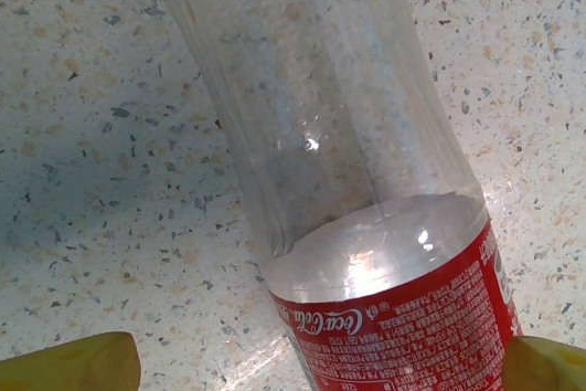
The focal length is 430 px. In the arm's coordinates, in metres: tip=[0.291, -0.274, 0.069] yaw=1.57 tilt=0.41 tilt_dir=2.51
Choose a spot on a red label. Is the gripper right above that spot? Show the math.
Red label: at (400, 361)
Where the gripper would land: (312, 344)
Error right in the picture: about 0.017 m
Error up in the picture: about -0.001 m
Picture right, in the arm's axes = (cos(yaw), sin(yaw)) = (cos(1.57), sin(1.57)) = (0.001, 1.000)
Picture up, in the arm's axes = (-sin(yaw), cos(yaw)) = (-1.000, 0.001)
Move = error right * picture right + error up * picture up = 0.017 * (0.001, 1.000) + (-0.001) * (-1.000, 0.001) = (0.001, 0.017) m
New position = tip + move = (0.291, -0.274) + (0.001, 0.017) = (0.292, -0.257) m
Length of the move = sqrt(0.001^2 + 0.017^2) = 0.017 m
Lined up (within 0.02 m)? 0.017 < 0.02, so yes
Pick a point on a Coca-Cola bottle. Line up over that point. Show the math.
Coca-Cola bottle: at (363, 194)
Where the gripper would land: (312, 344)
Error right in the picture: about 0.030 m
Error up in the picture: about 0.028 m
Picture right, in the arm's axes = (cos(yaw), sin(yaw)) = (cos(1.57), sin(1.57)) = (0.001, 1.000)
Picture up, in the arm's axes = (-sin(yaw), cos(yaw)) = (-1.000, 0.001)
Move = error right * picture right + error up * picture up = 0.030 * (0.001, 1.000) + 0.028 * (-1.000, 0.001) = (-0.028, 0.030) m
New position = tip + move = (0.291, -0.274) + (-0.028, 0.030) = (0.263, -0.244) m
Length of the move = sqrt((-0.028)^2 + 0.030^2) = 0.041 m
Already lined up (within 0.02 m)? 0.041 >= 0.02, so no
